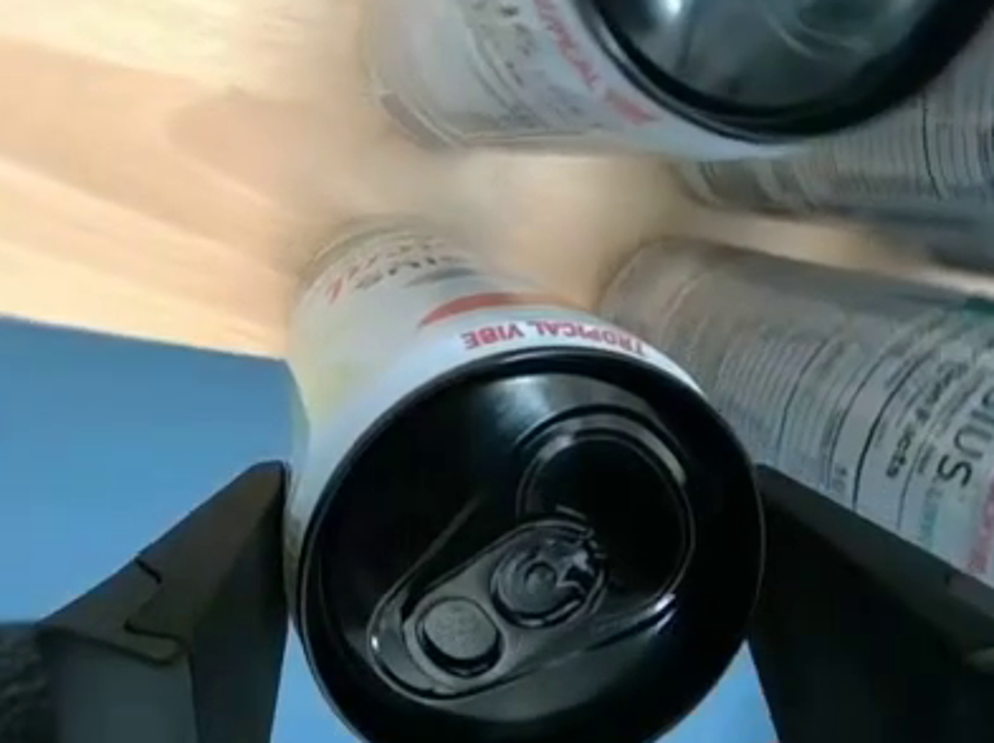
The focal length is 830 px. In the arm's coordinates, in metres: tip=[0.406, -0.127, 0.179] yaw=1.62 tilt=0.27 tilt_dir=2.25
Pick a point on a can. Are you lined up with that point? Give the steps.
Can: at (497, 549)
Where the gripper would land: (520, 505)
Gap right in the image: about -0.009 m
Gap up in the image: about 0.002 m
Image right, in the arm's axes = (cos(yaw), sin(yaw)) = (cos(1.62), sin(1.62)) = (-0.049, 0.999)
Image up, in the arm's axes = (-sin(yaw), cos(yaw)) = (-0.999, -0.049)
Move = gap right * image right + gap up * image up = -0.009 * (-0.049, 0.999) + 0.002 * (-0.999, -0.049) = (-0.002, -0.009) m
Target = tip + move = (0.406, -0.127) + (-0.002, -0.009) = (0.404, -0.136) m
Length of the move = sqrt((-0.002)^2 + (-0.009)^2) = 0.009 m
Lined up (within 0.02 m)? 0.009 < 0.02, so yes
